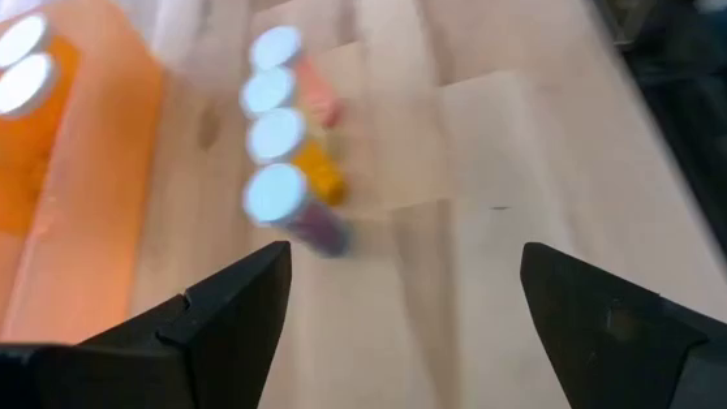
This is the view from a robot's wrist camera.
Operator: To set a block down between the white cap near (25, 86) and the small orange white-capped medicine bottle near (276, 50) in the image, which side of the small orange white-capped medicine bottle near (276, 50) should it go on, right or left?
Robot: left
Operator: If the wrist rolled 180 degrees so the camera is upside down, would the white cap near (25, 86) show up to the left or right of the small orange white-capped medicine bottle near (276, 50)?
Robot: right
